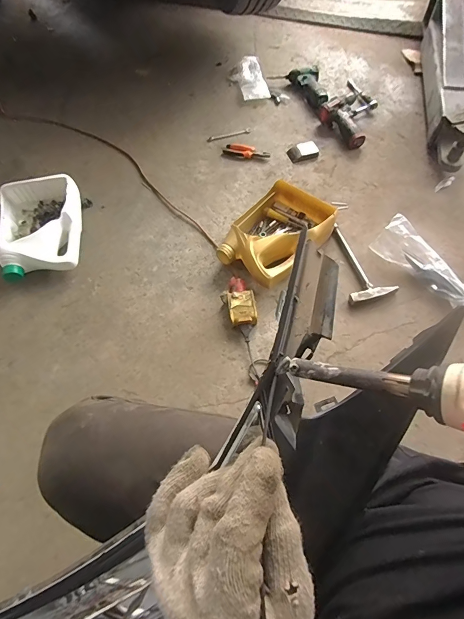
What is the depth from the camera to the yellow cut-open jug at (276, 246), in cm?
96.9
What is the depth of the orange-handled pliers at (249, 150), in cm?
118.3
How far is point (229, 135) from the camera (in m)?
1.234
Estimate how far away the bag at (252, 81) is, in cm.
137.1
